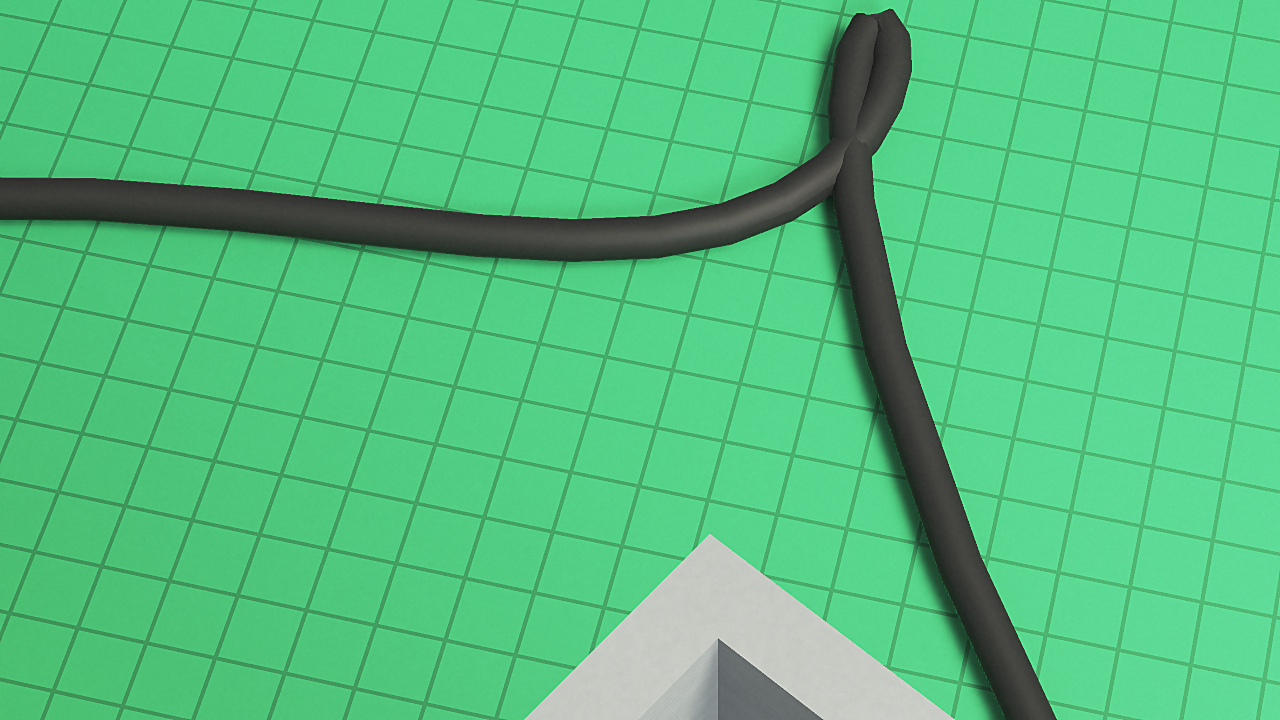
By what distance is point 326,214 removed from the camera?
445 mm

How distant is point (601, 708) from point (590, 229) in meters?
0.227

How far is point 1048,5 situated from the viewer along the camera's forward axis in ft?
1.542

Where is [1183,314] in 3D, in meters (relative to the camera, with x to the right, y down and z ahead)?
(0.075, -0.006, 0.440)

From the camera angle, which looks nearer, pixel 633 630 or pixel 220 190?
pixel 633 630

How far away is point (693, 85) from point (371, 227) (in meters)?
0.053

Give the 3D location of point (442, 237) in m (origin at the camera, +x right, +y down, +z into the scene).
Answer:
(-0.027, -0.017, 0.444)

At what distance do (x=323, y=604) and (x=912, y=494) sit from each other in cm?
7.9

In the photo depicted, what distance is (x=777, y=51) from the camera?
1.530ft

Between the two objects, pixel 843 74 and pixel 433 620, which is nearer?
pixel 433 620

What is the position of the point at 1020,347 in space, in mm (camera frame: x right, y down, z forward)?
(52, -2, 438)

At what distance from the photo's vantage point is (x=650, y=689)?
22.0 centimetres

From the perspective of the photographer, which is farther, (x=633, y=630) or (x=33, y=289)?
(x=33, y=289)

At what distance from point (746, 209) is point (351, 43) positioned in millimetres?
67

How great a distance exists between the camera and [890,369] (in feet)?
1.408

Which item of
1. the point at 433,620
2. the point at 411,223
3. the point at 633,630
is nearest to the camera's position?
the point at 633,630

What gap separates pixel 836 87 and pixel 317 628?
0.359 feet

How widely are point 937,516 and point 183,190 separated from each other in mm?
116

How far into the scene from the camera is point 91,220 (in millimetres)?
451

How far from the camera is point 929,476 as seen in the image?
42.0 cm

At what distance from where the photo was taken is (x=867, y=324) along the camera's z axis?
434mm

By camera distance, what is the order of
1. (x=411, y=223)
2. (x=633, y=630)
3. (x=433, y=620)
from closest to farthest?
(x=633, y=630)
(x=433, y=620)
(x=411, y=223)

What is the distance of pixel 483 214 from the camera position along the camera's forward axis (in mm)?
446
